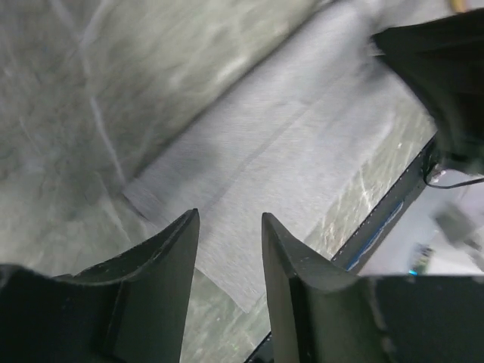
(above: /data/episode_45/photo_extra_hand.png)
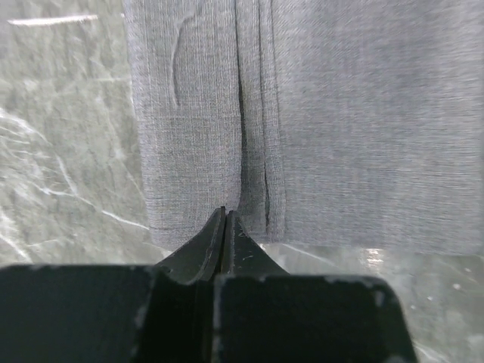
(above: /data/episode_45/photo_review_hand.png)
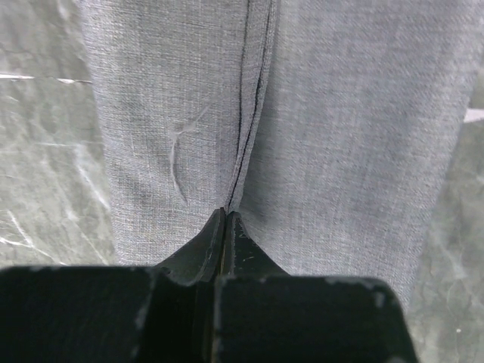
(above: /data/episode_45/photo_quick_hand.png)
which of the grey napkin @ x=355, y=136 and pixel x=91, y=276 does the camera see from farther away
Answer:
the grey napkin @ x=355, y=136
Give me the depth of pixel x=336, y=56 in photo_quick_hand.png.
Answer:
125 mm
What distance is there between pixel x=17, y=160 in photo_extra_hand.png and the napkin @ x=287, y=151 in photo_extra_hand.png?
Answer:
174 mm
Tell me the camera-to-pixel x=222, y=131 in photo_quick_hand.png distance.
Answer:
143 mm
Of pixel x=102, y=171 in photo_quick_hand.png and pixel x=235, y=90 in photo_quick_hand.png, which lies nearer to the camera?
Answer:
pixel x=235, y=90 in photo_quick_hand.png
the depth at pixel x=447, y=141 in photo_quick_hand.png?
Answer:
127 mm
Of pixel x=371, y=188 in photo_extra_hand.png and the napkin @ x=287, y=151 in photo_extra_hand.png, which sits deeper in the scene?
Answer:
pixel x=371, y=188 in photo_extra_hand.png
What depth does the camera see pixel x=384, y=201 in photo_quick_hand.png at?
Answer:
141 mm
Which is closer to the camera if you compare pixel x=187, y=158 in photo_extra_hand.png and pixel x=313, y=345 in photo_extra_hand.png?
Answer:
pixel x=313, y=345 in photo_extra_hand.png
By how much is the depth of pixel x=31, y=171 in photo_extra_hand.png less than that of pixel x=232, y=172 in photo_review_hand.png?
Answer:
39 mm
